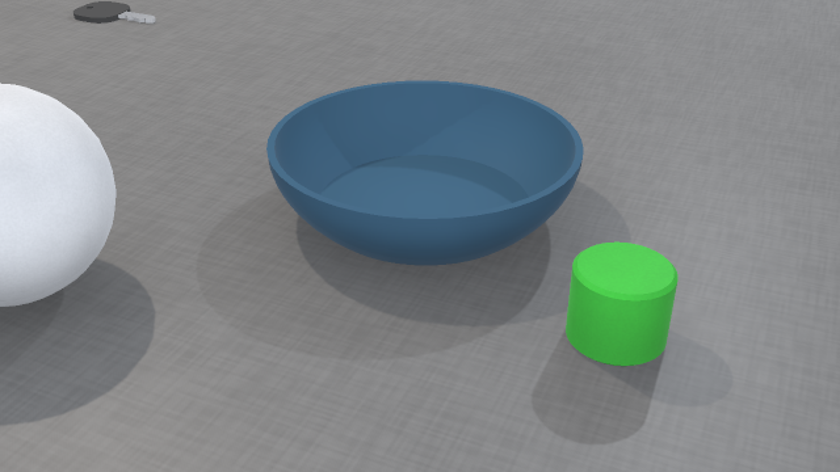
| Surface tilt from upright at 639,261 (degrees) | 90 deg |
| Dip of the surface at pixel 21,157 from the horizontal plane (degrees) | 50 deg |
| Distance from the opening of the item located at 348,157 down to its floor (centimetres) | 2.5 centimeters |
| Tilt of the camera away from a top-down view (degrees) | 59 deg |
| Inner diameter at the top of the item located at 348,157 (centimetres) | 10.5 centimeters |
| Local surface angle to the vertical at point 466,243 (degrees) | 27 deg |
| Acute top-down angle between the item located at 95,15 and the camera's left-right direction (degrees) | 23 deg |
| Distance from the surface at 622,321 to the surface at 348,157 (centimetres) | 14.7 centimeters |
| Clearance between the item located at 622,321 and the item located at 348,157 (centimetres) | 2.6 centimeters |
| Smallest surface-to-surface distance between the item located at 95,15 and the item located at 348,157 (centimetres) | 19.9 centimeters |
